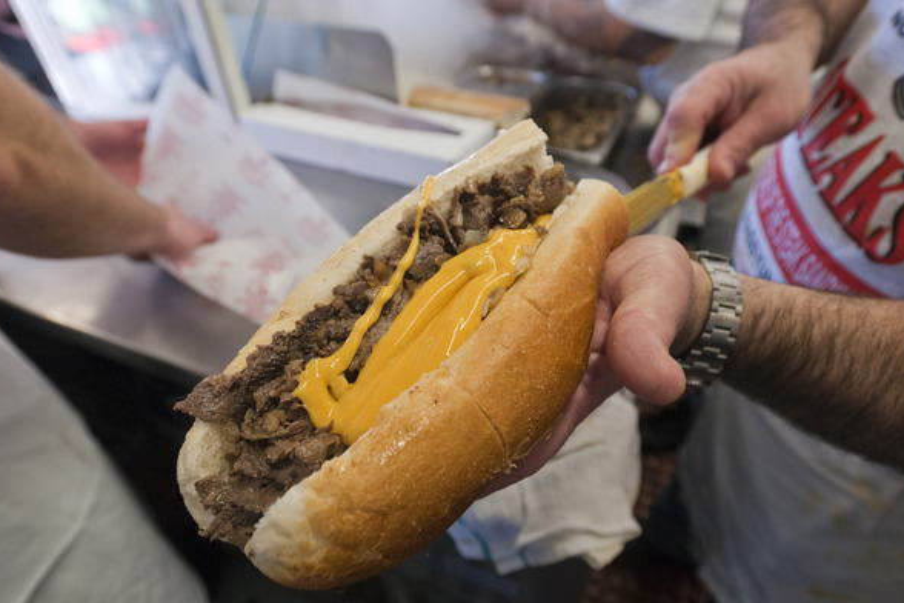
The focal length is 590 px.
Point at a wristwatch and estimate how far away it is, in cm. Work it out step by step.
Location: (717, 323)
Endpoints: (703, 385), (726, 257)
Size in pixels = √((726 - 703)² + (385 - 257)²) = 130 px
Real size ≈ 7.5 cm
Distance from the camera = focal length · real size / size in pixels = 590 · 7.5 / 130 = 34.0 cm
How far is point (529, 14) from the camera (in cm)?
81.6
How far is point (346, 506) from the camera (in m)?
0.269
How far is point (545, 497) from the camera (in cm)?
41.3
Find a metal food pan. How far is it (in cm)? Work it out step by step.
Location: (584, 116)
Endpoints: (545, 129), (637, 99)
Size in pixels = √((637 - 545)² + (129 - 99)²) = 97 px
Real size ≈ 12.0 cm
Distance from the camera = focal length · real size / size in pixels = 590 · 12.0 / 97 = 73.0 cm
